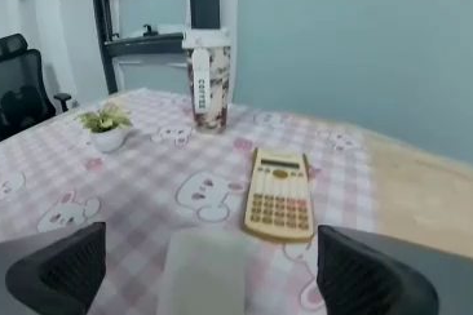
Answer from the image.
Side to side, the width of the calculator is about 73 mm.
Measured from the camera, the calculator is 213 mm away.
